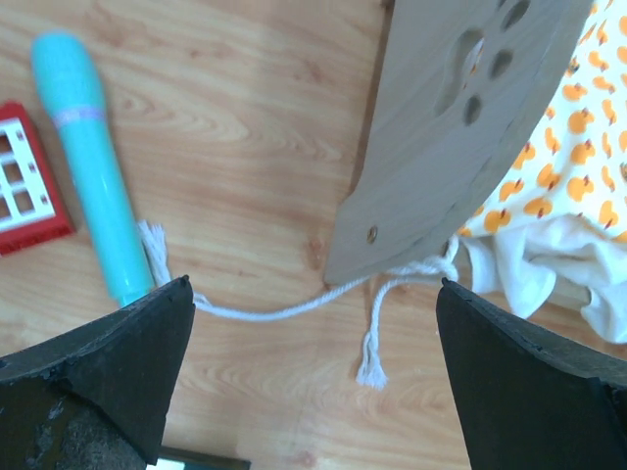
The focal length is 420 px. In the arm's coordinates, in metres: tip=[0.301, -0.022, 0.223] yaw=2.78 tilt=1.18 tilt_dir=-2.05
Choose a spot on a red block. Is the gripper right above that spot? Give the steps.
Red block: pixel (7, 214)
Where the gripper would land: (240, 327)
Error right in the picture ≈ -0.165 m
Error up in the picture ≈ 0.065 m
Picture right, in the arm's axes = (cos(yaw), sin(yaw)) = (cos(2.78), sin(2.78)) = (-0.935, 0.354)
Picture up, in the arm's axes = (-sin(yaw), cos(yaw)) = (-0.354, -0.935)
Move = error right × picture right + error up × picture up = -0.165 × (-0.935, 0.354) + 0.065 × (-0.354, -0.935) = (0.131, -0.119) m
New position = tip + move = (0.301, -0.022) + (0.131, -0.119) = (0.432, -0.141) m
Distance to move = √(0.131² + (-0.119)²) = 0.177 m
Lined up (within 0.02 m)? 0.177 ≥ 0.02, so no
